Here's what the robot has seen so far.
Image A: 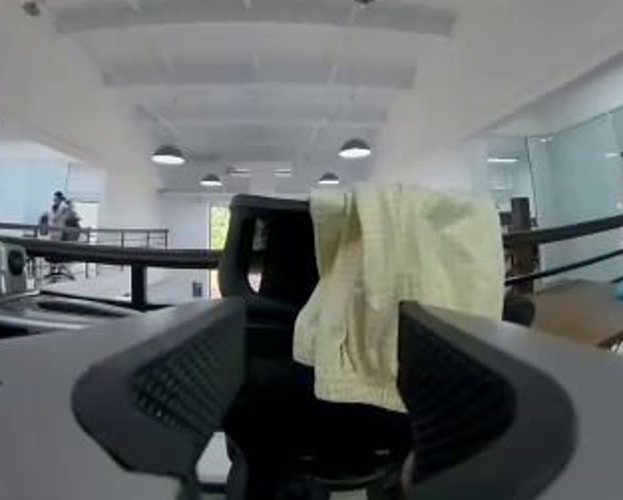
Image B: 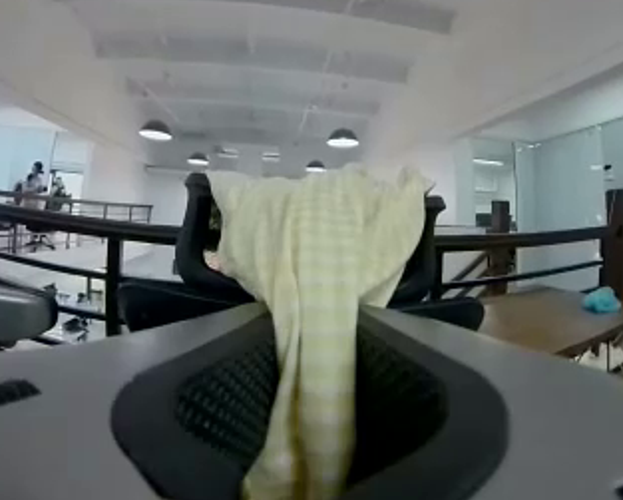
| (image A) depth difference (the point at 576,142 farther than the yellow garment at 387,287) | 10.0 feet |
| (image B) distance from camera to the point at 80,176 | 17.1 feet |
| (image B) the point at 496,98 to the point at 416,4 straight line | 4.9 feet |
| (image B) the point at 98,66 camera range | 13.0 feet |
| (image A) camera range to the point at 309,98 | 15.6 feet |
